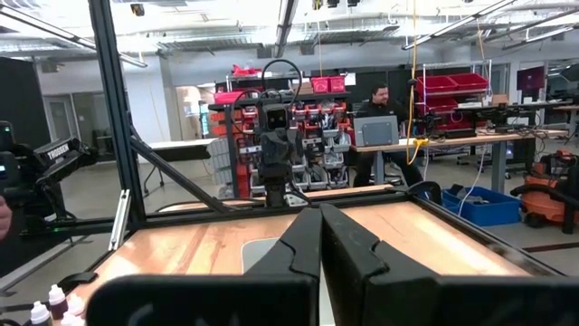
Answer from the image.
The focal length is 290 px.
Q1. Judging from the image, how far is the point at (403,228) from the point at (526,37)?
A. 37.90 meters B. 11.09 meters C. 6.00 meters D. 20.50 meters
A1. C

Q2. Distance from camera: which is greater, the point at (507,85) or the point at (521,228)?
A. the point at (507,85) B. the point at (521,228)
A2. A

Q3. Which of the point at (403,228) and the point at (526,37) is the camera farther from?
A. the point at (403,228) B. the point at (526,37)
A3. B

Q4. Which is at a greater distance from the camera, the point at (217,38) or the point at (563,96)?
A. the point at (563,96) B. the point at (217,38)
A4. B

Q5. Quick one: depth of the point at (132,48)?
A. 4.70 meters B. 2.35 meters
A5. A

Q6. Next, the distance between the point at (563,96) and the point at (507,85).
A. 0.62 meters B. 1.07 meters C. 0.20 meters D. 0.35 meters
A6. B

Q7. I'm wondering how far the point at (521,228) is from the point at (132,48).
A. 5.55 meters B. 9.79 meters C. 17.26 meters D. 30.42 meters
A7. A

